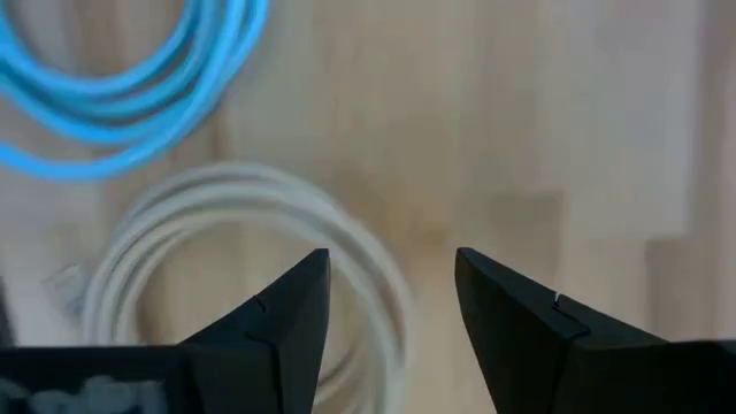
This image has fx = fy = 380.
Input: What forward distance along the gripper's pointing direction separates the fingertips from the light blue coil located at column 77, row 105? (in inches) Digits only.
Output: 2.6
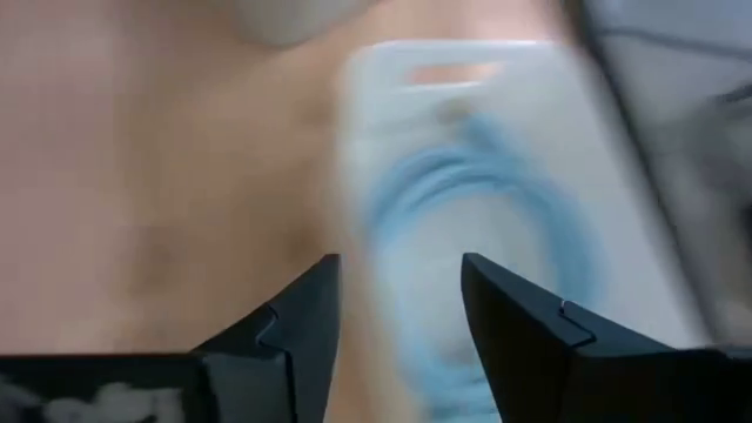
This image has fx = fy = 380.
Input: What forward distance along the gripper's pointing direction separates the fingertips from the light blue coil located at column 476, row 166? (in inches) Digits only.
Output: 6.0
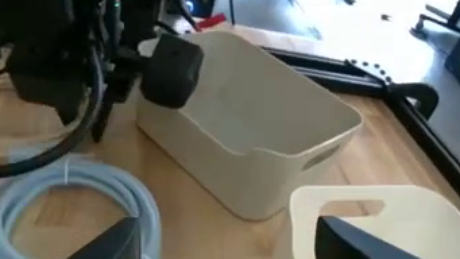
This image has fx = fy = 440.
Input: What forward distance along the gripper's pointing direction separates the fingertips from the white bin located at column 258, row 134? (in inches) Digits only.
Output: 14.5
